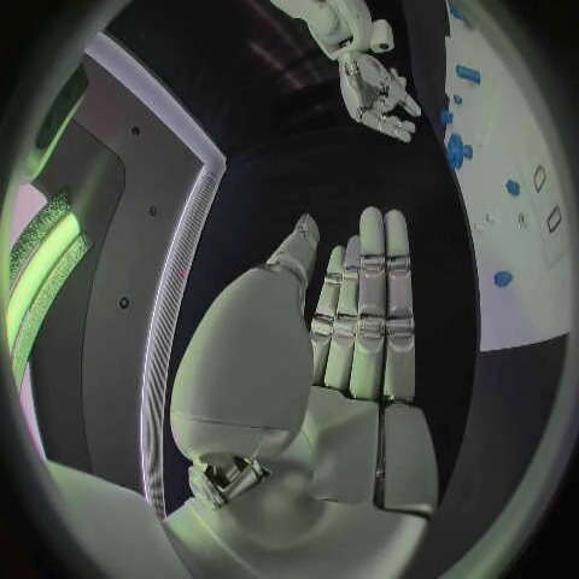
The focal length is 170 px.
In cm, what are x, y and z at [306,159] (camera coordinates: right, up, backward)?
(9.3, 71.6, -100.0)

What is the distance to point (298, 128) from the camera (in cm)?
112.7

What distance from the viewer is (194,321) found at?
1086mm

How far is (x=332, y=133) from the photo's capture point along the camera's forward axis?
3.171 ft

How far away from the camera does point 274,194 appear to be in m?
1.048

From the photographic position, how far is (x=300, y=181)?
968 mm

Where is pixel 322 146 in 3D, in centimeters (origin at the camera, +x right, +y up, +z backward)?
(20.1, 79.3, -96.8)

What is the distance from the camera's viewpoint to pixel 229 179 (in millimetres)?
1367

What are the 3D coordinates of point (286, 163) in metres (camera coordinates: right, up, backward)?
(-0.051, 0.749, -1.086)

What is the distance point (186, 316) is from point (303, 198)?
110.5 centimetres

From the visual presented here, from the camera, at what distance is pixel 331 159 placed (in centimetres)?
90.1

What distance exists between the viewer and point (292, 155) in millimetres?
1085

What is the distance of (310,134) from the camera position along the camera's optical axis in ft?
3.498
